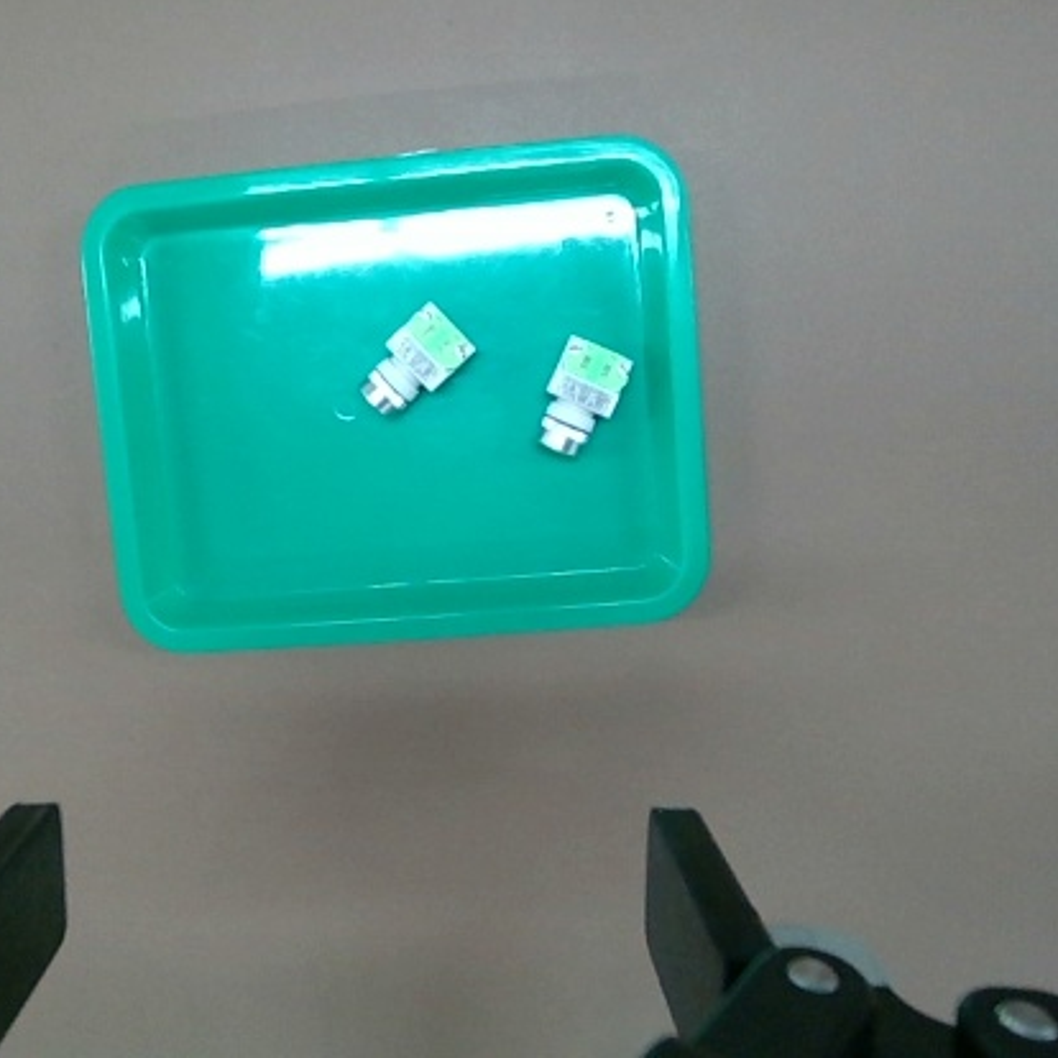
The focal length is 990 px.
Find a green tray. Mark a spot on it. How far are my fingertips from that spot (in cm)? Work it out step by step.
Where the fingertips would meet: at (359, 830), depth ≈ 16.4 cm
Green tray: at (287, 514), depth ≈ 58.7 cm
Ahead = object depth - fingertip depth = 58.7 - 16.4 = 42.3 cm
Right of the fingertips ≈ -6.9 cm
Down from the fingertips ≈ -2.7 cm
Distance = sqrt(ahead^2 + right^2 + down^2) = sqrt(42.3^2 + (-6.9)^2 + (-2.7)^2) = 42.9 cm
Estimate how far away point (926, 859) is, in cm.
58.8
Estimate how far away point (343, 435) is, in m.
0.579
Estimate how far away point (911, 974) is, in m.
0.597
